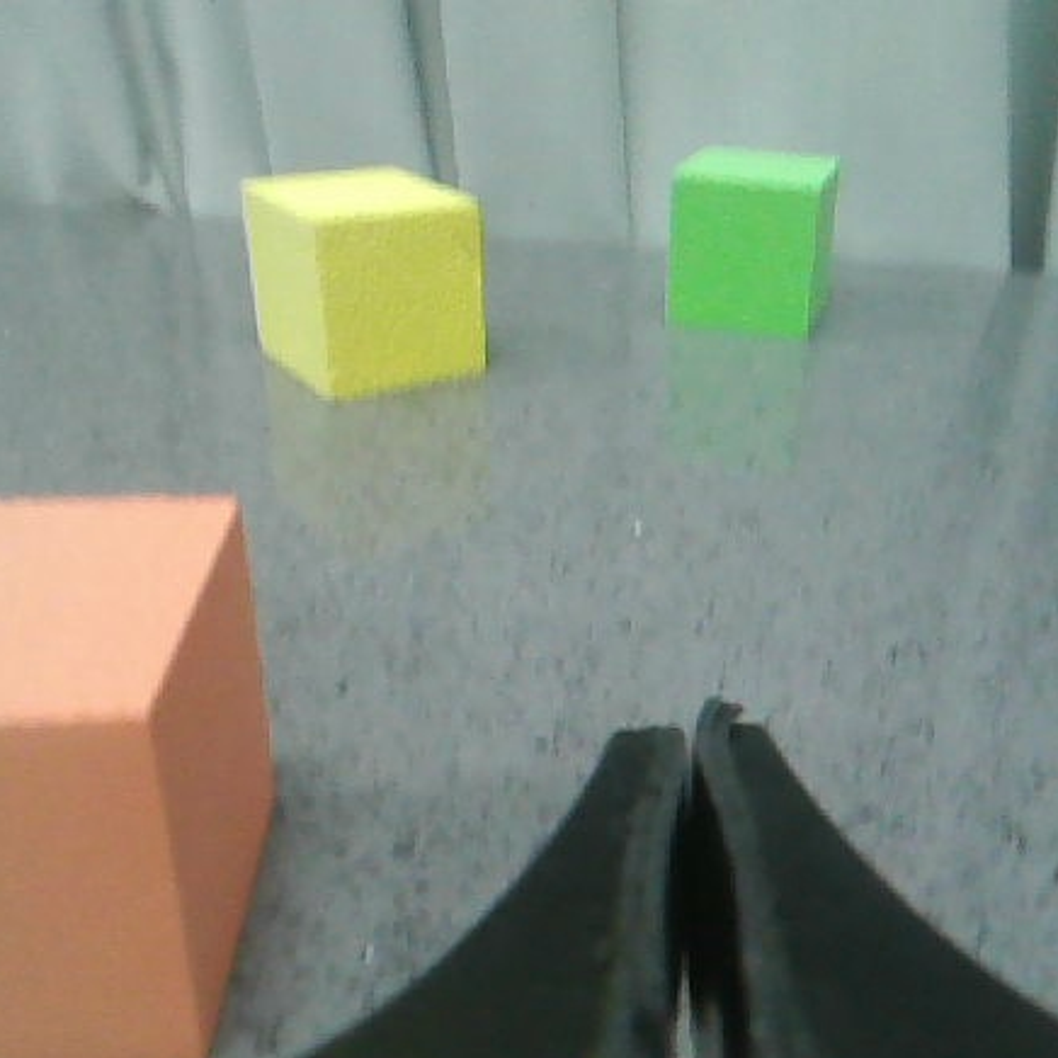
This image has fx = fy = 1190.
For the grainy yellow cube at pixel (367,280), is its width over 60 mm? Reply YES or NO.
YES
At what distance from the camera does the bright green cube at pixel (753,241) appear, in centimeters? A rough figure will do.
48 cm
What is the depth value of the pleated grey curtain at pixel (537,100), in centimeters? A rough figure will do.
59 cm
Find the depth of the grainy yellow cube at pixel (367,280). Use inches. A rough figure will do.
16 in
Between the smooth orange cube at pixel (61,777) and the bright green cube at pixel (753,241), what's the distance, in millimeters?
375 mm
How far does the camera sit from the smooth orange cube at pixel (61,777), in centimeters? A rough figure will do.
15 cm
